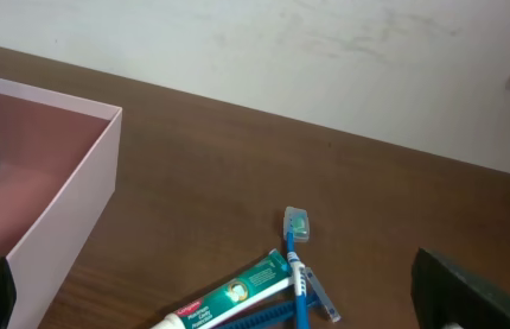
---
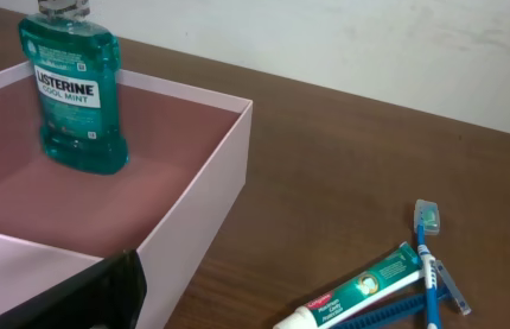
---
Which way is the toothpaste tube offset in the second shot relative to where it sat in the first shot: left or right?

Right

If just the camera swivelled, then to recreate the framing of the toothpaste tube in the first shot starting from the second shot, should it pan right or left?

Right

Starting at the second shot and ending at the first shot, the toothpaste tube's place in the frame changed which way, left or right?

Left

